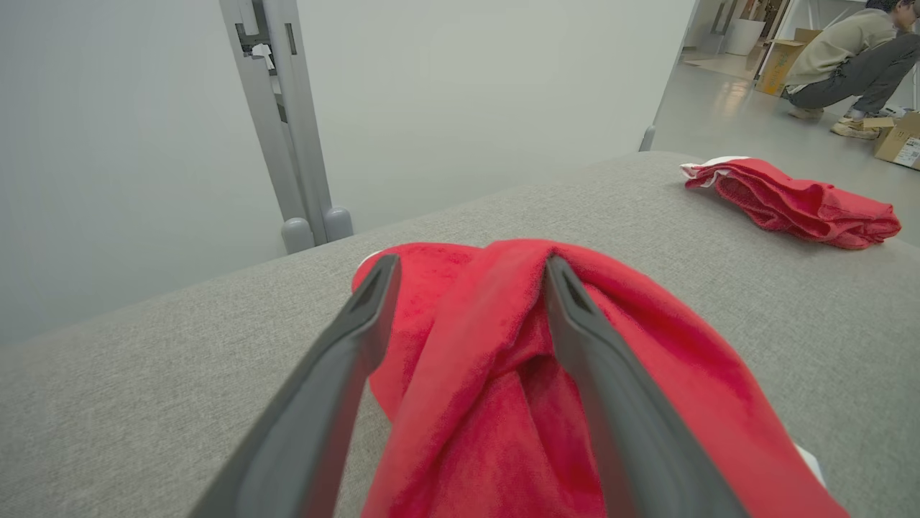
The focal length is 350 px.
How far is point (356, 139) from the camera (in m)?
0.52
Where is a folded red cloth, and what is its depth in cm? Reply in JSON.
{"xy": [791, 202], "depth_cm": 31.1}
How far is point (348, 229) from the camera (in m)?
0.58
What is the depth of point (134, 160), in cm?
38.2
